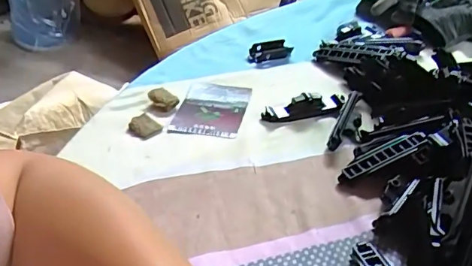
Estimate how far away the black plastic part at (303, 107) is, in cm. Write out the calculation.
Opposite edges: (260, 114), (345, 98)
Physical size ≈ 7.9 cm
Size in pixels = √((345 − 260)² + (114 − 98)²) = 86 px
Focal length ≈ 490 px
Depth = focal length × physical size ÷ size in pixels = 490 × 7.9 ÷ 86 = 45.0 cm
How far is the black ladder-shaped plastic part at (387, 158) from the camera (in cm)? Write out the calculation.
Opposite edges: (337, 178), (425, 134)
Physical size ≈ 7.8 cm
Size in pixels = √((425 − 337)² + (178 − 134)²) = 98 px
Depth = focal length × physical size ÷ size in pixels = 490 × 7.8 ÷ 98 = 39.0 cm
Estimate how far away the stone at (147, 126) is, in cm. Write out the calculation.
Opposite edges: (132, 117), (156, 134)
Physical size ≈ 2.5 cm
Size in pixels = √((156 − 132)² + (134 − 117)²) = 29 px
Depth = focal length × physical size ÷ size in pixels = 490 × 2.5 ÷ 29 = 42.2 cm
